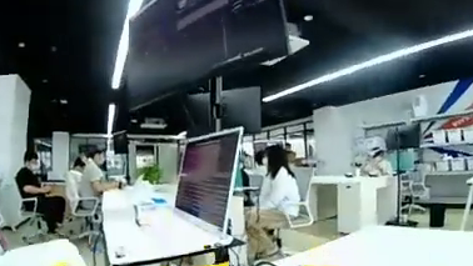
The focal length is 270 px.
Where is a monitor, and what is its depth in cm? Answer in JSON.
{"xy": [208, 167], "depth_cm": 67.2}
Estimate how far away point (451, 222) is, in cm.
305.5
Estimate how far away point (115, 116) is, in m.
5.15
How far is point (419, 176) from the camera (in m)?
4.36
